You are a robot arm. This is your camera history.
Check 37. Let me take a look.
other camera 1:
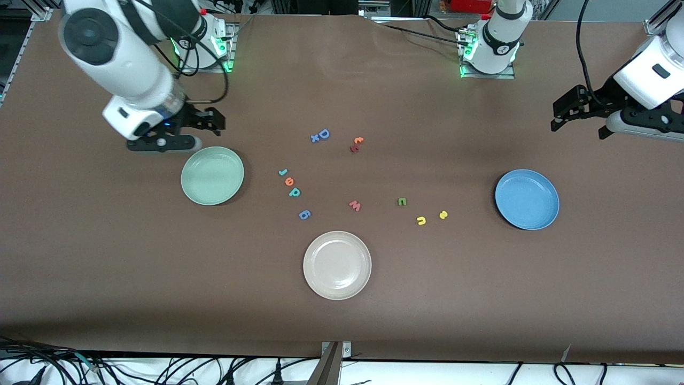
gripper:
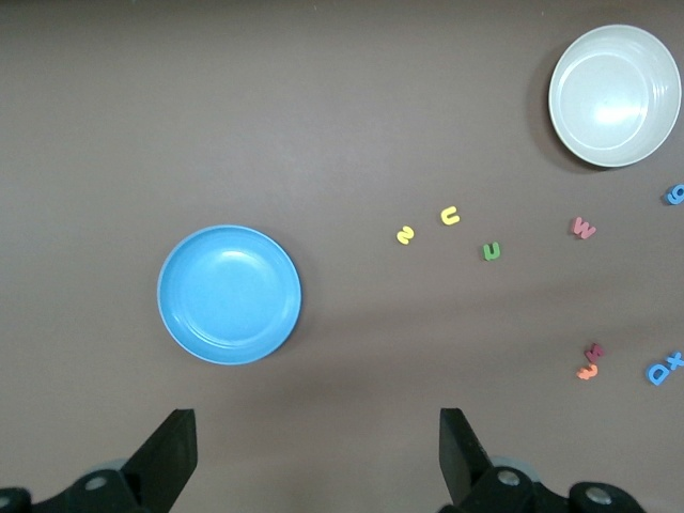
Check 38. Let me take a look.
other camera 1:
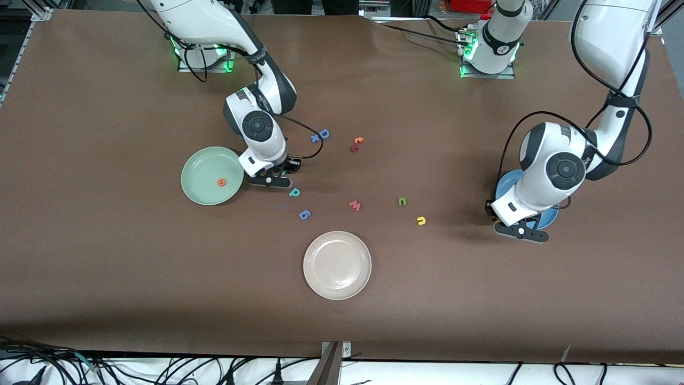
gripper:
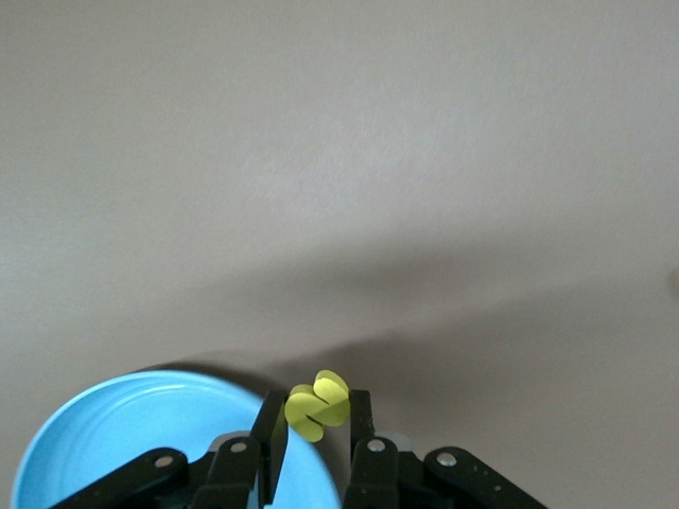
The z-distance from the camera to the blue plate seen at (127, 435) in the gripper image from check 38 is 25.4 centimetres.
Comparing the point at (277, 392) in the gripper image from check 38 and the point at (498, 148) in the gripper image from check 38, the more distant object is the point at (498, 148) in the gripper image from check 38.
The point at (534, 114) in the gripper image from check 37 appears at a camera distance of 60.8 centimetres.
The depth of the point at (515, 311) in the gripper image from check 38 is 23.6 centimetres.
